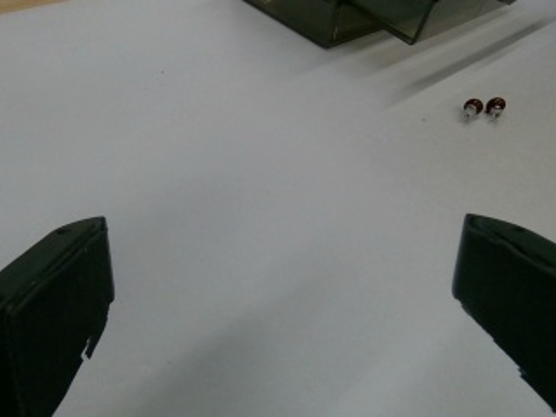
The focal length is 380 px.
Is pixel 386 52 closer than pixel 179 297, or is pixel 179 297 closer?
pixel 179 297

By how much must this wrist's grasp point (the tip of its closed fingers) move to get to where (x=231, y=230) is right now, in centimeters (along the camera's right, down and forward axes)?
(-2.2, 0.3, 6.8)

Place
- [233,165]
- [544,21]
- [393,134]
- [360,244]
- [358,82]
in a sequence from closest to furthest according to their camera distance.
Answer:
[360,244]
[233,165]
[393,134]
[358,82]
[544,21]

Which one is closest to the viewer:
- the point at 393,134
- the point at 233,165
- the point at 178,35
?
the point at 233,165

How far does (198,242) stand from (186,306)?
33 mm

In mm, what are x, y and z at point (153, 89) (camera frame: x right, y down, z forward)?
(-86, -82, 253)

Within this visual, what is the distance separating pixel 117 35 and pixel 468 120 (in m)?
0.274

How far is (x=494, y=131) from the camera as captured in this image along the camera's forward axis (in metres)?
0.261

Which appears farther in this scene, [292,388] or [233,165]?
[233,165]

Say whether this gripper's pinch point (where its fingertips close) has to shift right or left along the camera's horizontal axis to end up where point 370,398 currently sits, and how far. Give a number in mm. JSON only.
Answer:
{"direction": "right", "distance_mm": 34}

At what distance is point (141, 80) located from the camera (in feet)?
0.849

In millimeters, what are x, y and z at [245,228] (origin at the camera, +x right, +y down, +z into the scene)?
(-16, 10, 184)

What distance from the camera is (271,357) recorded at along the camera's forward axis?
0.475ft

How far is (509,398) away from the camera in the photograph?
14.7cm

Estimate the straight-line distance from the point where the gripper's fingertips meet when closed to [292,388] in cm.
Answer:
6.3

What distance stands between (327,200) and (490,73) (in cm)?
20.8

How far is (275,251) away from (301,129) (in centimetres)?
9.6

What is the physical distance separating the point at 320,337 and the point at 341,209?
71 millimetres

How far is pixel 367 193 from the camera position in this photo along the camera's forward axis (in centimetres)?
20.9

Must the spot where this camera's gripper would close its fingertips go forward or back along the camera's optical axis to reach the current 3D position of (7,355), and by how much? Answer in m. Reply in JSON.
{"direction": "back", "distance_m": 0.060}

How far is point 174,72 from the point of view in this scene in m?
0.269

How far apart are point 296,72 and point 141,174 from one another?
0.149 m

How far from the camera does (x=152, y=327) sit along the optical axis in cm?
14.6

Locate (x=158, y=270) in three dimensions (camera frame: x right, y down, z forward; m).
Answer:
(-0.053, 0.027, 0.163)

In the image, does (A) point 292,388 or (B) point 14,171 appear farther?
(B) point 14,171

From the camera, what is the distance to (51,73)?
25.3 centimetres

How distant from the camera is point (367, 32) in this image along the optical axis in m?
0.338
